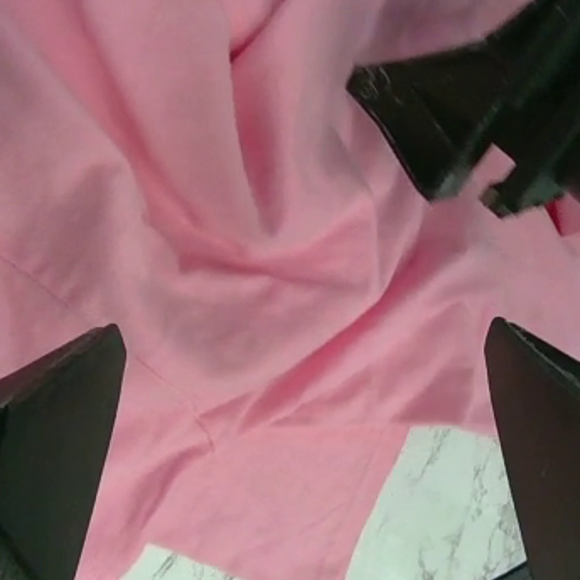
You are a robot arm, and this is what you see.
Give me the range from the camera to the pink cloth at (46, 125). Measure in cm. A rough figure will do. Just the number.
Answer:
22
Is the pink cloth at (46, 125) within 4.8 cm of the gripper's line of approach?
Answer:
no
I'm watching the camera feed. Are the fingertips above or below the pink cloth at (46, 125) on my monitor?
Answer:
below
